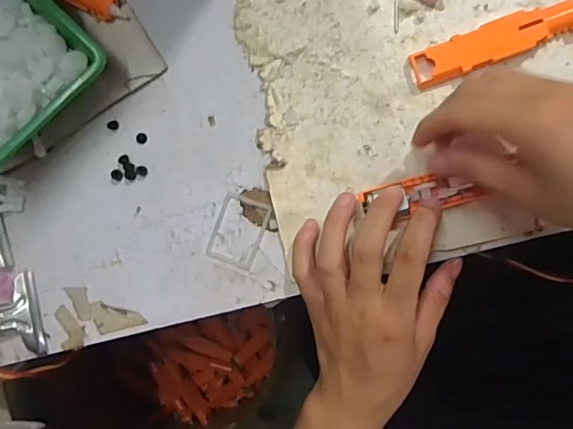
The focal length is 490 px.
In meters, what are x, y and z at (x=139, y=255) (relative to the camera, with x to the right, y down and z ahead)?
(-0.098, 0.027, 0.334)

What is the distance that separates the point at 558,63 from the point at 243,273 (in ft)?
0.791

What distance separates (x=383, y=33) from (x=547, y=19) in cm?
9.7

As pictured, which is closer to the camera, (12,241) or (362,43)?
(362,43)

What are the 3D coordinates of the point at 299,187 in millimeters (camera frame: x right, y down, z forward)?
(9, -17, 315)

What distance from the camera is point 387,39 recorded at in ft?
1.002

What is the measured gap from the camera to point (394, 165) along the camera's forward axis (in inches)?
12.13

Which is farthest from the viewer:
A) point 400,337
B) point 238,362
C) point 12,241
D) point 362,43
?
point 238,362

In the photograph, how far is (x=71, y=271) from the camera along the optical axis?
0.341 meters

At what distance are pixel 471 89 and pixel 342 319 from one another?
0.148m

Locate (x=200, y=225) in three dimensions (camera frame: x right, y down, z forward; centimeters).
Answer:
(-5.6, 0.7, 32.7)

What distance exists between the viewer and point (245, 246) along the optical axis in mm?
324

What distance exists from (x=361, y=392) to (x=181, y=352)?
23.06 inches

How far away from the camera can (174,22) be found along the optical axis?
32.3 centimetres

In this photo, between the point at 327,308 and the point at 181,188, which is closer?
the point at 327,308

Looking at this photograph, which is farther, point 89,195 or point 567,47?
point 89,195

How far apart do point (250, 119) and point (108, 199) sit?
109mm

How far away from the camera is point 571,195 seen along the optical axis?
217 millimetres

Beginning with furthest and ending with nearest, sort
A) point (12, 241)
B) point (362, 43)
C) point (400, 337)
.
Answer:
point (12, 241)
point (362, 43)
point (400, 337)

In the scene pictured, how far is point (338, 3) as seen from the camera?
0.309 metres

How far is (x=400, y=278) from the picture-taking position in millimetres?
274

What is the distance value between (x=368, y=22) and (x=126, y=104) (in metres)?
0.168

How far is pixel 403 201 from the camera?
0.941ft
